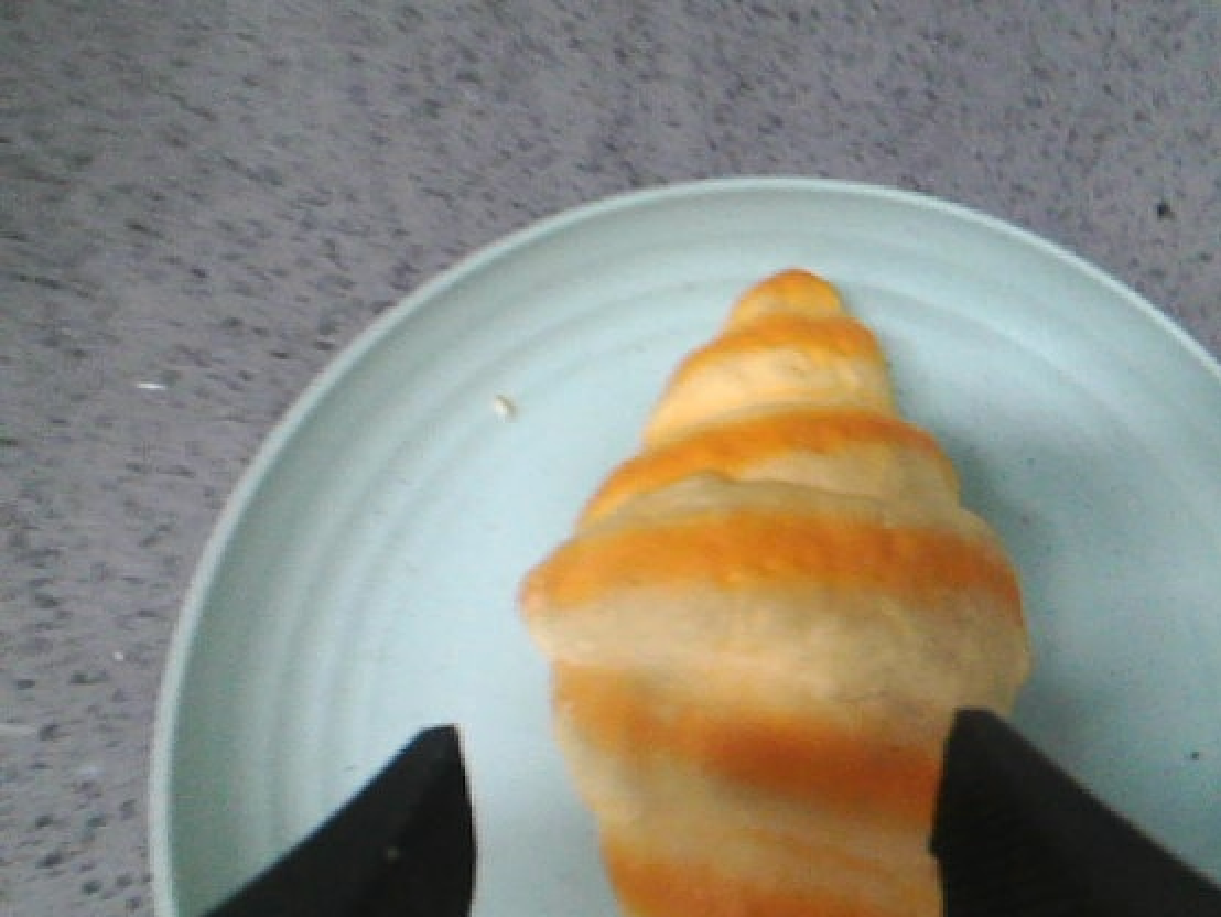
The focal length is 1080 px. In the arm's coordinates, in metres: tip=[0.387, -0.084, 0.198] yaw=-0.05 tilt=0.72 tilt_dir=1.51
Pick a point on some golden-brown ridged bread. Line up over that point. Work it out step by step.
Golden-brown ridged bread: pixel (772, 611)
Where the gripper would land: (716, 826)
Error right in the image ≈ 0.009 m
Error up in the image ≈ 0.029 m
Image right, in the arm's axes = (cos(yaw), sin(yaw)) = (cos(-0.05), sin(-0.05)) = (0.999, -0.050)
Image up, in the arm's axes = (-sin(yaw), cos(yaw)) = (0.050, 0.999)
Move = error right * image right + error up * image up = 0.009 * (0.999, -0.050) + 0.029 * (0.050, 0.999) = (0.010, 0.029) m
New position = tip + move = (0.387, -0.084) + (0.010, 0.029) = (0.397, -0.055) m
Distance to move = sqrt(0.010^2 + 0.029^2) = 0.031 m
Lined up to begin with (within 0.02 m)? 0.031 >= 0.02, so no
